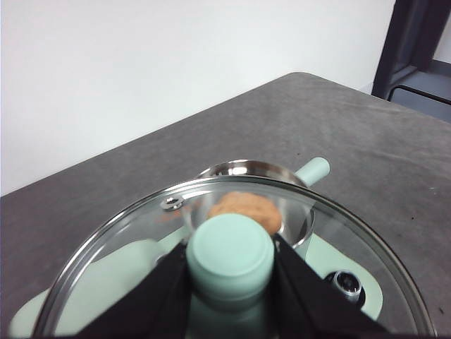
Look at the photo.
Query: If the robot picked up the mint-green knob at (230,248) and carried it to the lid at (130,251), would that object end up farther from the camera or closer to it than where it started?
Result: farther
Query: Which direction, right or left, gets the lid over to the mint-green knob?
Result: right
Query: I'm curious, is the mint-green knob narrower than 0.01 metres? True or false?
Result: False
